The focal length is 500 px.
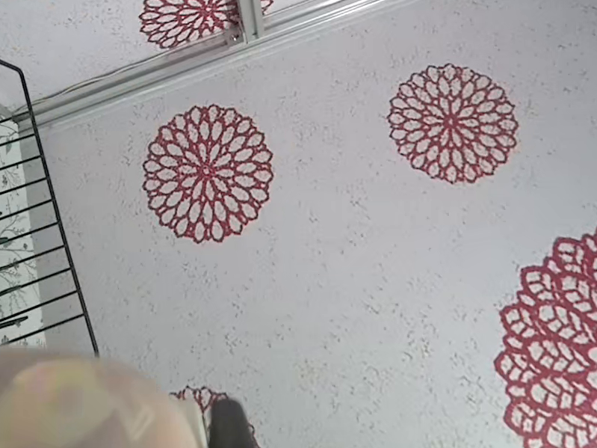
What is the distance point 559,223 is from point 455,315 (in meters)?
0.178

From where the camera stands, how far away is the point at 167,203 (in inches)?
30.28

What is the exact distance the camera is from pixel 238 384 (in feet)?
2.393

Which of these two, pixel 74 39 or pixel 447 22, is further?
pixel 447 22

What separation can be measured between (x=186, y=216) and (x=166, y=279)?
3.66 inches

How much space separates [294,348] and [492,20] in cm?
53.8

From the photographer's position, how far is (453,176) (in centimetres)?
76.5

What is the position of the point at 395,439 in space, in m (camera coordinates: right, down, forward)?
(0.110, 0.245, 0.717)

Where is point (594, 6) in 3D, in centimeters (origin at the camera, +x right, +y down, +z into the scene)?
(41.4, -30.0, 79.7)

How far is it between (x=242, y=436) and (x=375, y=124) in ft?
2.376

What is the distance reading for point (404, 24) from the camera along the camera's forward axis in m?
0.801

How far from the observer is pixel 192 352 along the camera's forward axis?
73.6 centimetres

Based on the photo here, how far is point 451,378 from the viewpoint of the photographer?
727 mm

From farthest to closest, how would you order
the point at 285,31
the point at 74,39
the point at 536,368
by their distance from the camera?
the point at 285,31, the point at 536,368, the point at 74,39

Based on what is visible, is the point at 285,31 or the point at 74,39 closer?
the point at 74,39

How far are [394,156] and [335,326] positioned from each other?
0.793 feet

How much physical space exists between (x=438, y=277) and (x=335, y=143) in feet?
0.716

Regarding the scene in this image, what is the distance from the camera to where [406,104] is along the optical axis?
0.783 metres

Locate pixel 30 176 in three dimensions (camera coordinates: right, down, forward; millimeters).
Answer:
(-451, -71, 771)

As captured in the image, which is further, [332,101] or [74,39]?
[332,101]

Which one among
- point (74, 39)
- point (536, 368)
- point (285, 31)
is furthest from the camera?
point (285, 31)

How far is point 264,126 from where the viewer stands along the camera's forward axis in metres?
0.783

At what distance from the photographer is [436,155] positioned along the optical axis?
0.771m
